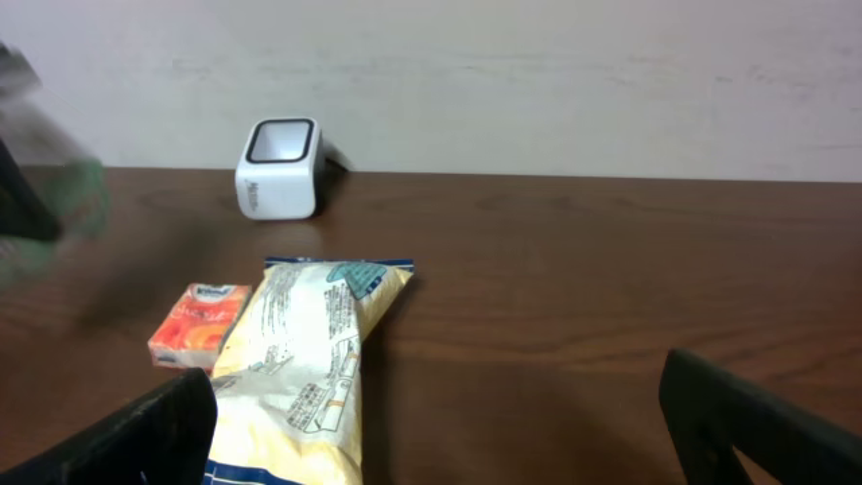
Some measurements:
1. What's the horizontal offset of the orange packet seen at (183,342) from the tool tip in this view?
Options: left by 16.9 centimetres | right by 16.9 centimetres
left by 16.9 centimetres
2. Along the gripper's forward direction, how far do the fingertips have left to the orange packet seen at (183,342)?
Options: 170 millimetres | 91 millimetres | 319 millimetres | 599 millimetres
170 millimetres
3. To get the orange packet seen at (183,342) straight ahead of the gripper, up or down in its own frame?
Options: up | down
down
